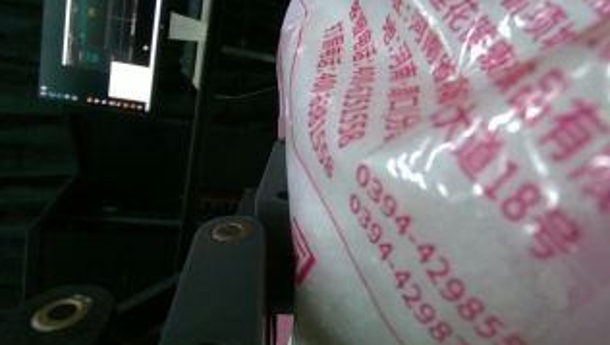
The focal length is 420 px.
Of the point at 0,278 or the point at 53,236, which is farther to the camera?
the point at 0,278

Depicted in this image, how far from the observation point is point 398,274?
0.215ft

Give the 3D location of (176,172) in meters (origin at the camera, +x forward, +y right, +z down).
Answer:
(2.148, -0.632, 0.000)

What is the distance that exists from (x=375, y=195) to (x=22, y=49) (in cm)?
280.3

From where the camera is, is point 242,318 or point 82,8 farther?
point 82,8

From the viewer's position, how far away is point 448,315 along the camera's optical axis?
0.061m

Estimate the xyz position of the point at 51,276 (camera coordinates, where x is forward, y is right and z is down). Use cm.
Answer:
(181.5, -103.8, 42.9)

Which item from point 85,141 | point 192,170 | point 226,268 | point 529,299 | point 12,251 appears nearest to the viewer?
point 529,299

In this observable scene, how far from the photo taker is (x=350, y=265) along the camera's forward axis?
73 millimetres

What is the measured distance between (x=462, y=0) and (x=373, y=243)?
0.042 metres

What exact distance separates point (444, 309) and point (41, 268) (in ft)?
6.853

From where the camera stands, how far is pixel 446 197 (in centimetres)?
5.8

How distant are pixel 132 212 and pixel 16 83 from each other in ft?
3.472

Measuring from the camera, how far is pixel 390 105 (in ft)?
0.228

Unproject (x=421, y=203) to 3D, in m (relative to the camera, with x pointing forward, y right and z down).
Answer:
(0.061, 0.017, 0.005)

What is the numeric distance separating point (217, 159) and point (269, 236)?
5.508 ft

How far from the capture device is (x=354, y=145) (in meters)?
0.071

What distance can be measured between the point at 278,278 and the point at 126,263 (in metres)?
1.951

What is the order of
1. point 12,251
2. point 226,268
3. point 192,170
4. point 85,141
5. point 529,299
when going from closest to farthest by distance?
point 529,299 < point 226,268 < point 192,170 < point 85,141 < point 12,251

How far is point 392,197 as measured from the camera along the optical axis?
0.064 meters

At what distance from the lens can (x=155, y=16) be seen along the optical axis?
1912 mm

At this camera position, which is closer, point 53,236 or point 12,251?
point 53,236

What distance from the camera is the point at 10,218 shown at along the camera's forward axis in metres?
2.513
